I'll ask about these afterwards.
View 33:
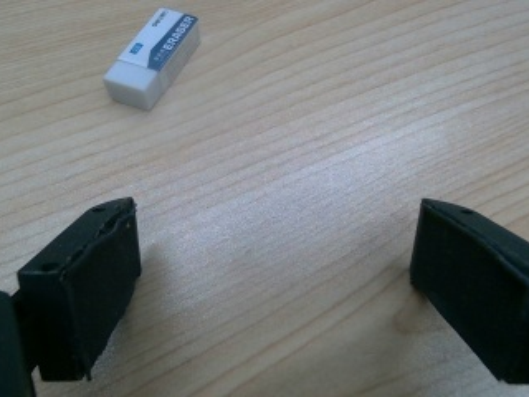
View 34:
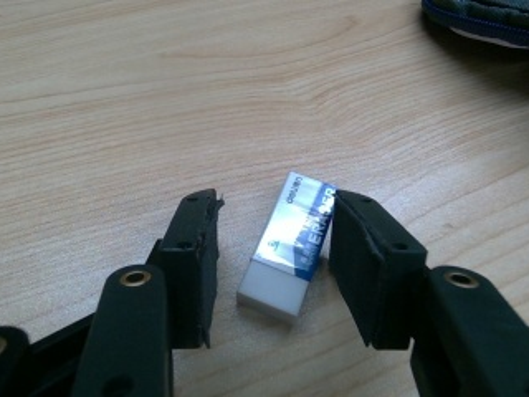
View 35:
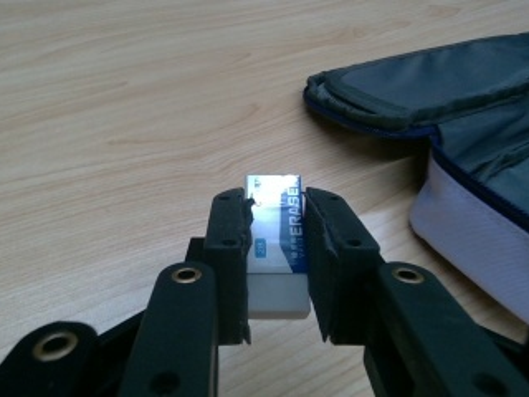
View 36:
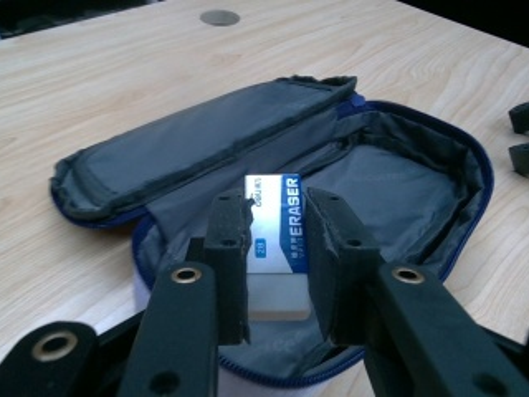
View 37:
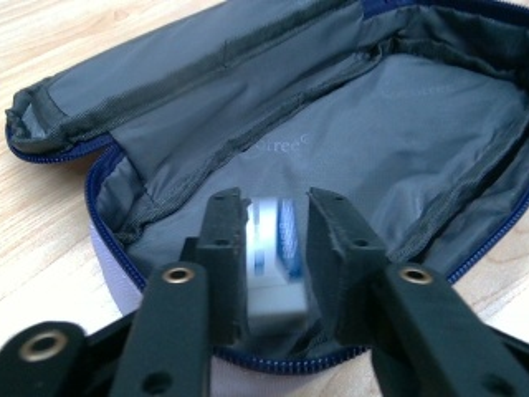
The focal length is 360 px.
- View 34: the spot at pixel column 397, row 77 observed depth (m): 0.161
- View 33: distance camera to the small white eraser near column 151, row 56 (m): 0.125
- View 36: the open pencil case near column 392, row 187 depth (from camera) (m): 0.253
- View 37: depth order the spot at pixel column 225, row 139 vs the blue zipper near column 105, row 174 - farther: spot at pixel column 225, row 139
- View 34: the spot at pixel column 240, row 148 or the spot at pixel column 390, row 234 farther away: spot at pixel column 240, row 148
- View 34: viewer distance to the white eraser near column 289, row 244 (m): 0.101
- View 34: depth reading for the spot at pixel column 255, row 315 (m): 0.101
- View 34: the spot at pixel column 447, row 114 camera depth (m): 0.150
